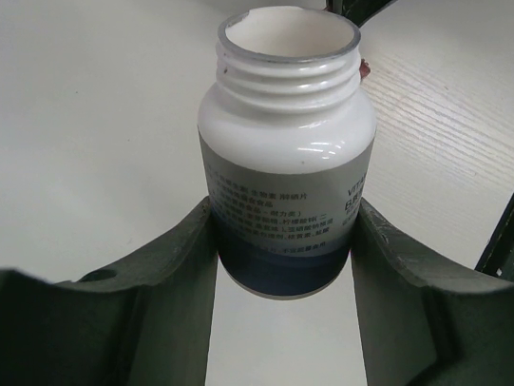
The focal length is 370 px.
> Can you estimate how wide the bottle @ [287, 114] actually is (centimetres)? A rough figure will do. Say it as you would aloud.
five centimetres
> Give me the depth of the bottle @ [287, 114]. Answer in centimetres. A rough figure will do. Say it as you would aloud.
nine centimetres
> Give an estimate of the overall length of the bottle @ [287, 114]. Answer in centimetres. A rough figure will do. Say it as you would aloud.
nine centimetres
